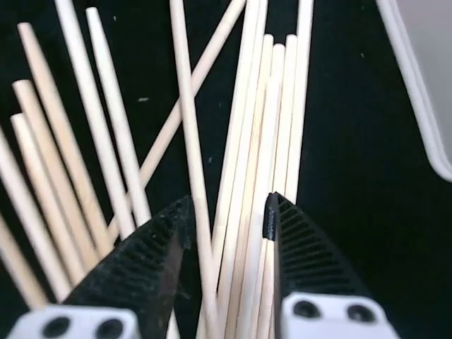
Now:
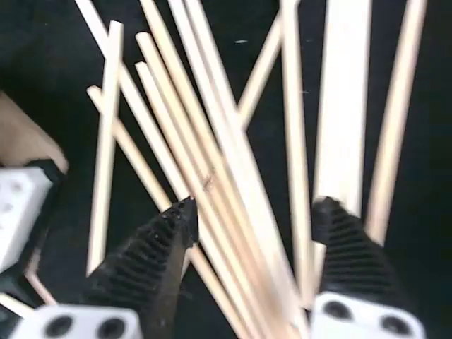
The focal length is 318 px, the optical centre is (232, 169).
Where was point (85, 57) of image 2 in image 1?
out of view
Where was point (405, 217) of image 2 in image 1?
hidden
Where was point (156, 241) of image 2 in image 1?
on the gripper
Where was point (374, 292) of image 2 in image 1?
on the gripper
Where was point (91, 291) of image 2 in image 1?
on the gripper
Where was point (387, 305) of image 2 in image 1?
on the gripper
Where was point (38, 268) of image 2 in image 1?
out of view
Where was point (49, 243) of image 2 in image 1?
out of view
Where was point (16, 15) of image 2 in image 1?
out of view
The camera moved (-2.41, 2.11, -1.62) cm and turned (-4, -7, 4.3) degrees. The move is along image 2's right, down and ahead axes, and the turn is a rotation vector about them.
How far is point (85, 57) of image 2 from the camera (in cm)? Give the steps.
In image 1: out of view, so can't triangulate
Estimated depth ~ 15.1 cm
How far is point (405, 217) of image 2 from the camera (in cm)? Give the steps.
In image 1: hidden, so can't triangulate
Estimated depth ~ 16.1 cm
